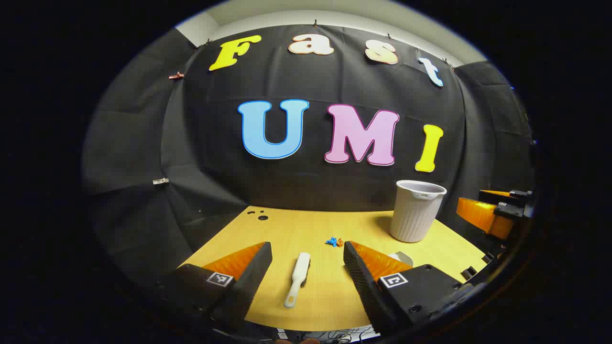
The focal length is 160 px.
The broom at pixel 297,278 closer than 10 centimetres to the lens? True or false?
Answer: false
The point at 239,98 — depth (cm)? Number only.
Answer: 63.4
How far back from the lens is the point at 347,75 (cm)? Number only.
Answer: 58.1
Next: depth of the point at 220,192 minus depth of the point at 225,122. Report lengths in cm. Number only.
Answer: 10.9
